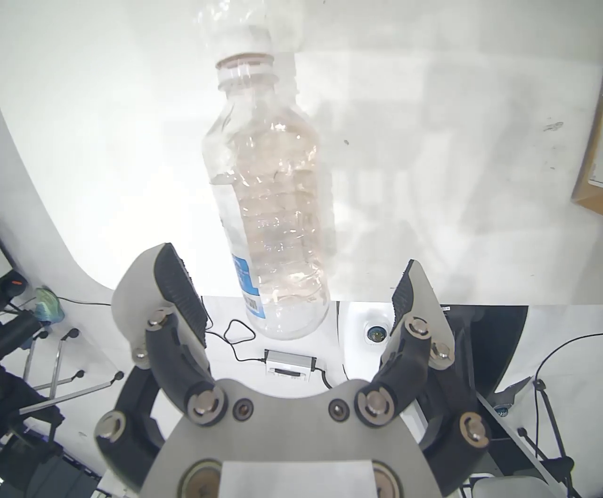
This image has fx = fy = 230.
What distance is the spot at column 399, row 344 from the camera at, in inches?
Approx. 3.2 in.

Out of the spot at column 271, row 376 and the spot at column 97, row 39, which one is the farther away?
The spot at column 271, row 376.

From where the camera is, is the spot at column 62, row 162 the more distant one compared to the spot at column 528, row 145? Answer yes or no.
Yes.

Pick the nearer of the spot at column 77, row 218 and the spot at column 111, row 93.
The spot at column 111, row 93.

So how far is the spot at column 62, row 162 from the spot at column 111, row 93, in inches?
Approx. 3.4 in.

